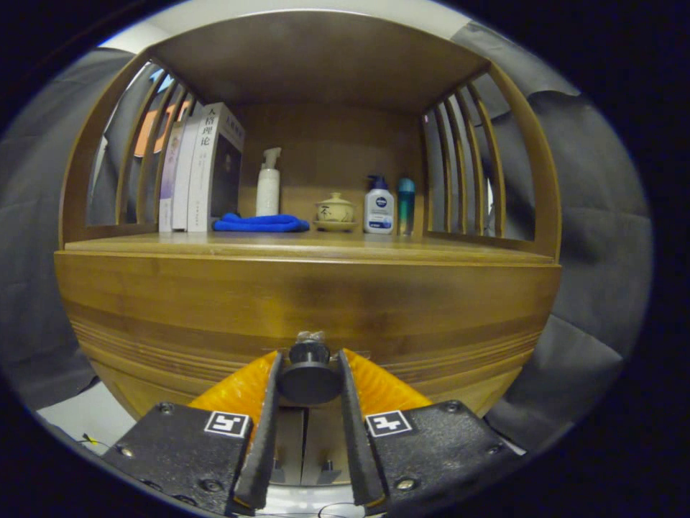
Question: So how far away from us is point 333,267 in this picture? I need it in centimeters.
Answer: 13.5

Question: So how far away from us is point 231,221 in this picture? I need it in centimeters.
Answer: 33.1

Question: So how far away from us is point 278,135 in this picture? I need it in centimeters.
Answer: 44.0

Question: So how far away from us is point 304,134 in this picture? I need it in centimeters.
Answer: 44.9

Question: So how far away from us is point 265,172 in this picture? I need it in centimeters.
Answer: 41.6

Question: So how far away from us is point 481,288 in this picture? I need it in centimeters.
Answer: 15.6

